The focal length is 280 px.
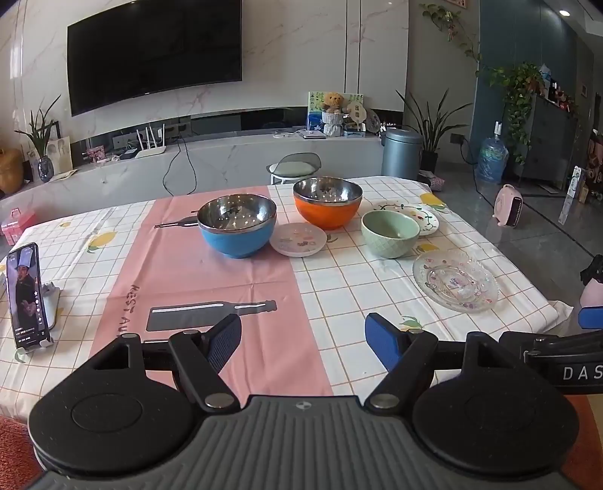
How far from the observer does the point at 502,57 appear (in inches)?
60.26

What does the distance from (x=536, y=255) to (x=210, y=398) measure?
1.671 metres

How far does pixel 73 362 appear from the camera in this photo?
0.794 feet

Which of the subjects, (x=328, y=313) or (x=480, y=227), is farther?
(x=480, y=227)

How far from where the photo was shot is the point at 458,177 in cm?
201.0

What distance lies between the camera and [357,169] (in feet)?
5.624

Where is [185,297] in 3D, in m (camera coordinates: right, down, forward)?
(-0.157, 0.062, 0.355)

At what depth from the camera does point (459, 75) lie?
5.522ft

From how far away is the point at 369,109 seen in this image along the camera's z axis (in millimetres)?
1746

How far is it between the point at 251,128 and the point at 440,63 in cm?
154.0

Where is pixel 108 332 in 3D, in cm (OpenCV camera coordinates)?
(-25.1, 10.4, 29.2)

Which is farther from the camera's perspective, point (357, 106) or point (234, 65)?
point (357, 106)

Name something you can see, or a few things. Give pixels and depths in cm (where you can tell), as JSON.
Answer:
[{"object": "clear glass plate", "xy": [456, 281]}, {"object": "bin", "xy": [401, 153], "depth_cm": 150.4}, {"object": "blue bowl", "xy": [237, 239], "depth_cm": 38.2}, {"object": "orange bowl", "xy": [327, 217], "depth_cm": 46.3}, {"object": "checked tablecloth", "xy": [339, 287], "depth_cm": 37.9}, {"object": "small pink saucer", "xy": [298, 239], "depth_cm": 47.2}]

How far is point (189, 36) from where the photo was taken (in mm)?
1174

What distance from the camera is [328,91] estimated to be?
1.635 meters

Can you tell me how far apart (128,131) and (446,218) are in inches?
73.14

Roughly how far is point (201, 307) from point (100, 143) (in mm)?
1856

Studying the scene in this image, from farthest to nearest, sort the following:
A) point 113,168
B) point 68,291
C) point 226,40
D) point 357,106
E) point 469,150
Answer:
point 469,150 > point 357,106 > point 113,168 > point 226,40 > point 68,291
